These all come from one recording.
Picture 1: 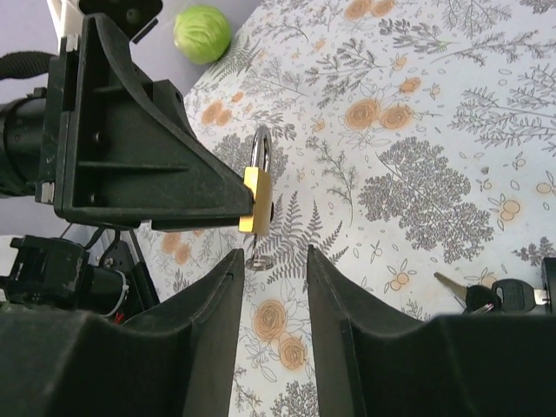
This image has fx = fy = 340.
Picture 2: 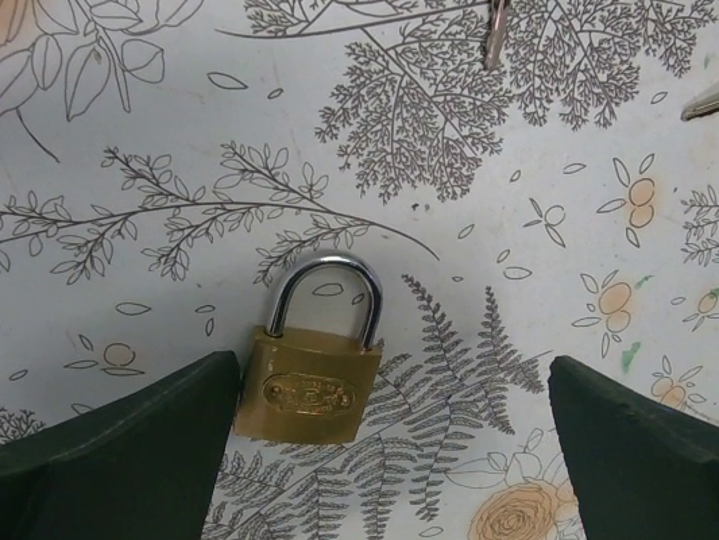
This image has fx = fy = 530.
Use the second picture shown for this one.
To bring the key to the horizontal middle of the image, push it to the left.
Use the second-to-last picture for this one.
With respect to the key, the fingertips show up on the left side of the frame.
